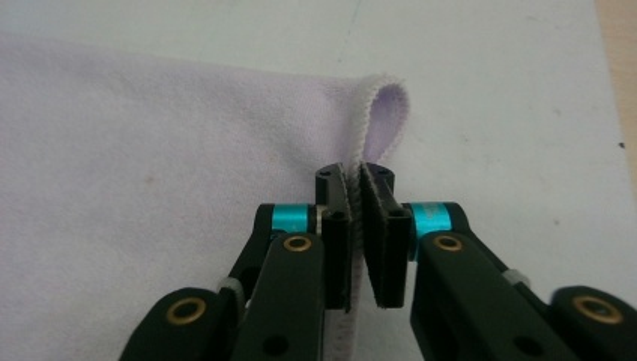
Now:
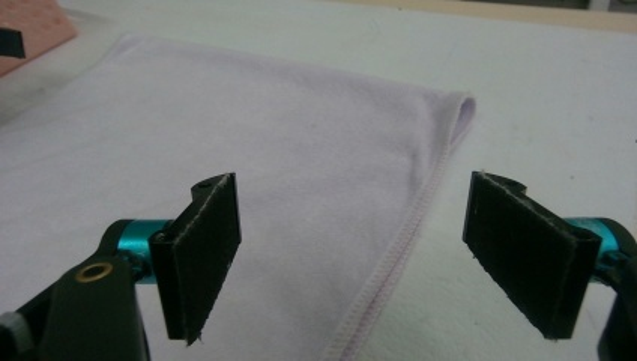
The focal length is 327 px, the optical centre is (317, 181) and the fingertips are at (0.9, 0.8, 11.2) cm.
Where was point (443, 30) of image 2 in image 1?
out of view
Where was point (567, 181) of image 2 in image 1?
[550, 229]
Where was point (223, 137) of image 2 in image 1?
out of view
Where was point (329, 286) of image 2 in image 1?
out of view
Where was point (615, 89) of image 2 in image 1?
[575, 62]
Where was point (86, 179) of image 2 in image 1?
out of view
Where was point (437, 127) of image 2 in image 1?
[347, 142]
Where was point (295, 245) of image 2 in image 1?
out of view
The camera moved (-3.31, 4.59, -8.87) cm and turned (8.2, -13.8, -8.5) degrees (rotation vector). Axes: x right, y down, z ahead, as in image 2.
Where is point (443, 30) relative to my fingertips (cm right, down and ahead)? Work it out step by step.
Same point in image 1: out of view, so can't triangulate
Depth by eye ~ 29.2 cm
Right of the camera ~ 11.4 cm
Down from the camera ~ -13.6 cm
Offset = (right, down, depth) - fingertips = (11.4, -13.6, 29.2) - (0.9, 0.8, 11.2) = (10.5, -14.4, 18.0) cm
Between the fingers? no
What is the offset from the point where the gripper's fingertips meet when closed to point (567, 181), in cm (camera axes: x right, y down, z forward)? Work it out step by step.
Same point in image 1: (550, 229)
Lens distortion: small
Corrected for the turn = (550, 229) rotated by (-8.2, 13.8, 8.5) degrees = (695, 349)
Shift in y = 349 - 181 = 168 px
Pixels from centre = 349 - 181 = 168 px
Depth = (focal length * move down - pixels from centre * move ahead) / shift = (327 * 4.59 - 168 * (-8.87)) / 168 = (1500.93 - (-1490.16)) / 168 = 2991.09 / 168 = 17.8 cm
Right of the camera ~ 13.8 cm
Down from the camera ~ 0.0 cm
Offset = (right, down, depth) - fingertips = (13.8, 0.0, 17.8) - (0.9, 0.8, 11.2) = (12.9, -0.8, 6.6) cm
Between the fingers? no
